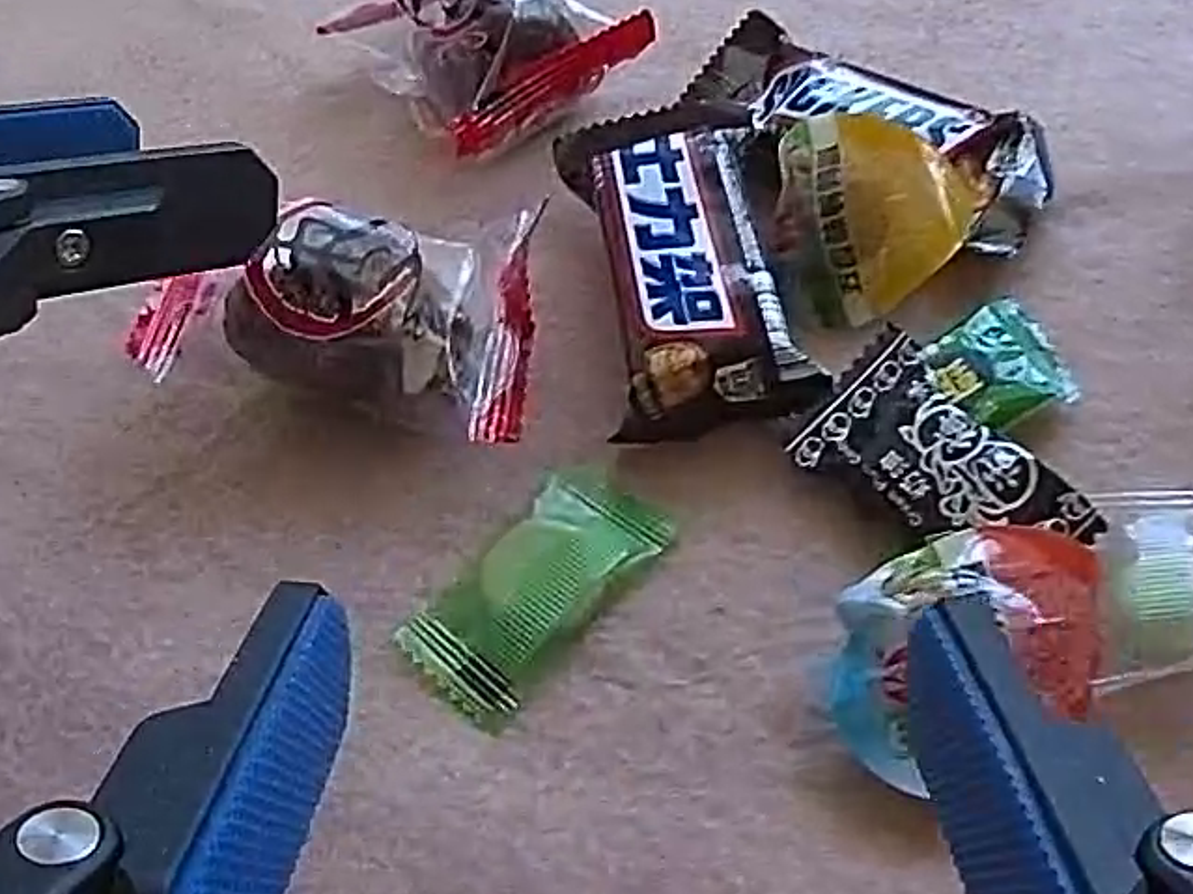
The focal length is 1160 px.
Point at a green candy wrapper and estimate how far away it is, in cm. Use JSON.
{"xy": [551, 570], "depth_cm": 18.4}
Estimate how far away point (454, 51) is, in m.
0.247
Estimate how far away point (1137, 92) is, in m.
0.238
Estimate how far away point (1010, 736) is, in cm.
8.8
